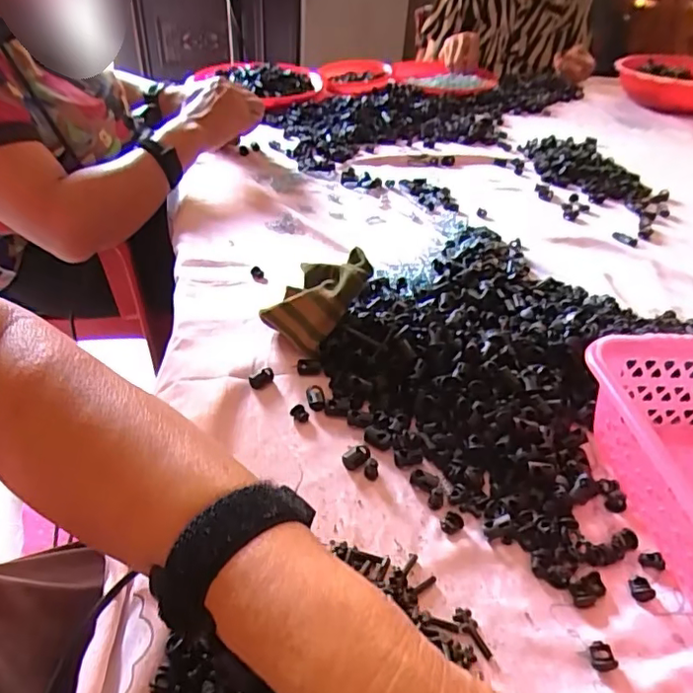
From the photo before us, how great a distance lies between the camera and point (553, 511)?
370 millimetres

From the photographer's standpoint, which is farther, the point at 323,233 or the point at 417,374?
the point at 323,233

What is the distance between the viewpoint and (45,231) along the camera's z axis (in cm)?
62.5

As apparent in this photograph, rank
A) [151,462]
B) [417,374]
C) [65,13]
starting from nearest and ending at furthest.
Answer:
1. [151,462]
2. [417,374]
3. [65,13]

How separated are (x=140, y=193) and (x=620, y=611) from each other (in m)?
0.61

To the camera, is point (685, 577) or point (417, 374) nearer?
point (685, 577)

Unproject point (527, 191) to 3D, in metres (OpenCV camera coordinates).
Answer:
(0.253, -0.217, 0.800)

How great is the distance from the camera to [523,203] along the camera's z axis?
30.20 inches

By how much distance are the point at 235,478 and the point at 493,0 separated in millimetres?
1432

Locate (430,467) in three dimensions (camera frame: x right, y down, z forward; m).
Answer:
(0.060, 0.087, 0.399)

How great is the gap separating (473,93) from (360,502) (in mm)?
958

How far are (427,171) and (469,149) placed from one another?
0.12 metres

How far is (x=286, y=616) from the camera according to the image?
185 millimetres

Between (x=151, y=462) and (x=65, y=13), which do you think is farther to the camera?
(x=65, y=13)

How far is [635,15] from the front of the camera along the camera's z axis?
7.469ft

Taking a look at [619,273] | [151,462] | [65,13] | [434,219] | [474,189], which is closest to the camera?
[151,462]

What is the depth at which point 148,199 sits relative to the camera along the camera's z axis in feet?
2.15

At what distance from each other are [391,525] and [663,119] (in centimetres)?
107.4

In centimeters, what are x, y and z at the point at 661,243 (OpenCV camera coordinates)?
(38.5, -12.6, 70.5)

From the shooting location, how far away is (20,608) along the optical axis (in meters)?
0.35

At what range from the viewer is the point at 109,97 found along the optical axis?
2.476 feet

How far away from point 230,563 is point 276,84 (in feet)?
3.33

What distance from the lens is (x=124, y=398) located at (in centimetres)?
23.7
